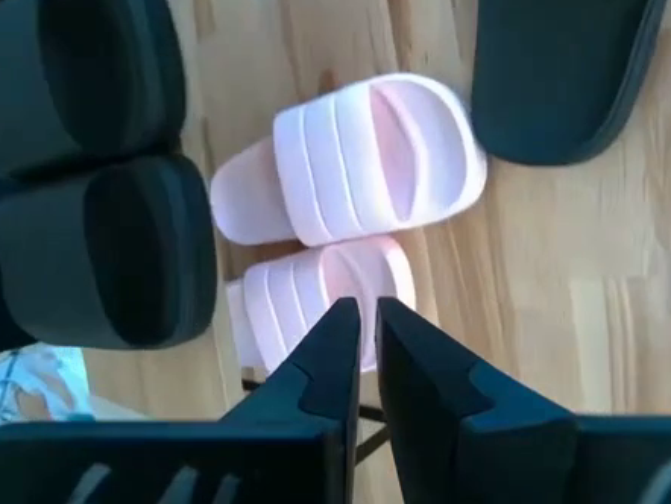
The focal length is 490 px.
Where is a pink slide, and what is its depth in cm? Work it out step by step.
Pixel: (366, 169)
Edges: (331, 93), (359, 235)
Size in the image = √((359 - 331)² + (235 - 93)²) = 145 px
Real size ≈ 9.2 cm
Distance = focal length · real size / size in the image = 490 · 9.2 / 145 = 31.1 cm
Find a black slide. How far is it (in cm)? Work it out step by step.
Pixel: (573, 11)
Edges: (475, 62), (648, 62)
Size in the image = 648 - 475 = 173 px
Real size ≈ 8.4 cm
Distance = focal length · real size / size in the image = 490 · 8.4 / 173 = 23.8 cm
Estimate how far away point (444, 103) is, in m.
0.289
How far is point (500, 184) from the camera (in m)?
0.296
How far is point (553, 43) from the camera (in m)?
0.248
